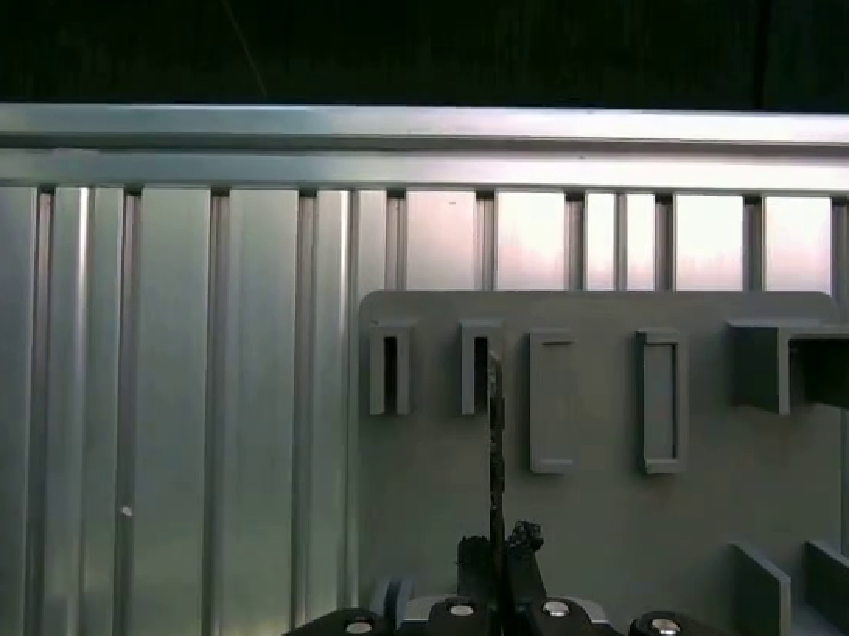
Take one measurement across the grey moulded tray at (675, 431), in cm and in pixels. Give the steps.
Real size: about 20.7 cm
Edge pixels: (359, 477), (841, 479)
Size in the image = sqrt((841 - 359)^2 + (479 - 477)^2) = 482 px
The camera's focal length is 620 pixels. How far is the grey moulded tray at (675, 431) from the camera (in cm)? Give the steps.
Depth = focal length * real size / size in the image = 620 * 20.7 / 482 = 26.6 cm
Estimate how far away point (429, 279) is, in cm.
27.1
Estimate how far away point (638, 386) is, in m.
0.261
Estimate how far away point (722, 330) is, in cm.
26.5
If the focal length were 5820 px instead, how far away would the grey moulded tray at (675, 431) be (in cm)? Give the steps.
Depth = focal length * real size / size in the image = 5820 * 20.7 / 482 = 249.9 cm
